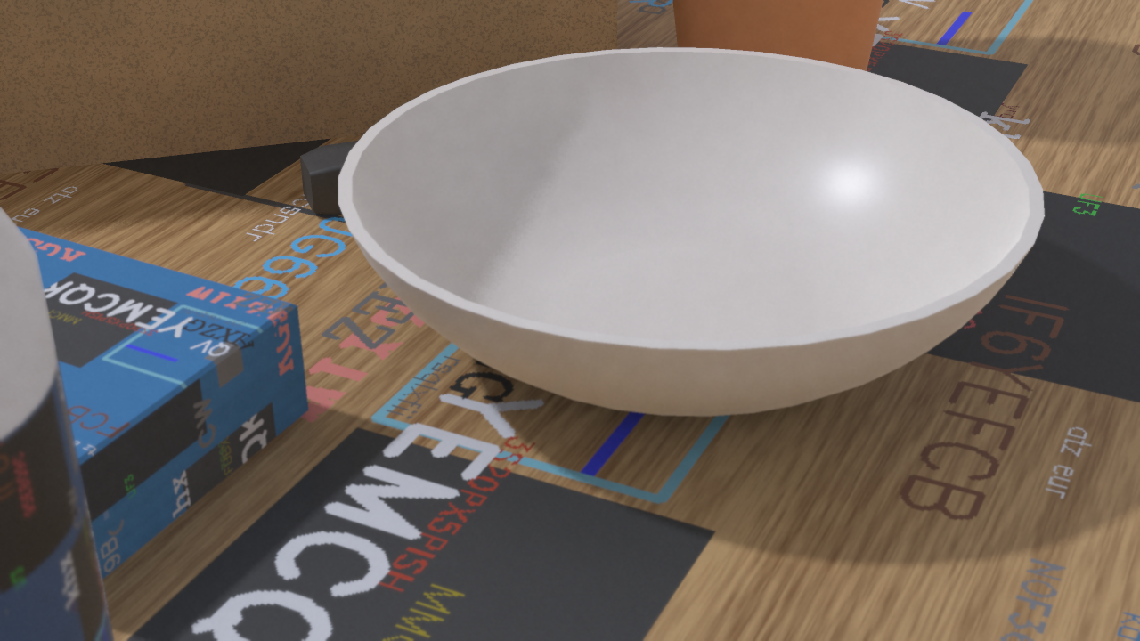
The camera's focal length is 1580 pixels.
(1) When you look at this photo, can you tell me which of the two, the box seen at <163, 384> or the bowl seen at <689, 223>, is positioned farther away from the camera that took it?
Solution: Probably the bowl.
(2) Estimate the distance between the camera and pixel <842, 352>. Measure in centimetres.
Solution: Depth: 28.9 cm.
(3) Please identify which of pixel <868, 66> and pixel <640, 134> is nearest the camera.
Solution: It's pixel <640, 134>.
(4) What's the distance to pixel <349, 65> from the camera position, in centimetres?
Solution: 45.2 cm from the camera.
(5) What depth does the camera see pixel <36, 113> at, in centimetres?
Solution: Looks like 43.6 cm.
